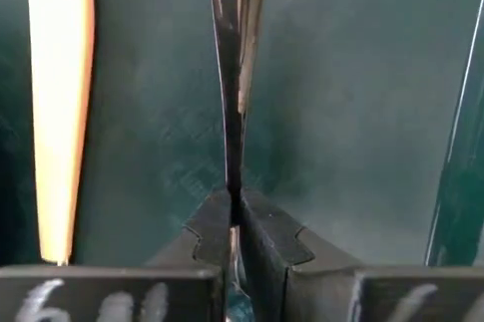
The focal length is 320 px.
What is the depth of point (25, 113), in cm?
12.0
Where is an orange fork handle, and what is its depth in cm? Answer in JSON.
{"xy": [59, 113], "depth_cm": 10.9}
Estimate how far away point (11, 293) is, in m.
0.035
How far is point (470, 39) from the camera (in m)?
0.100
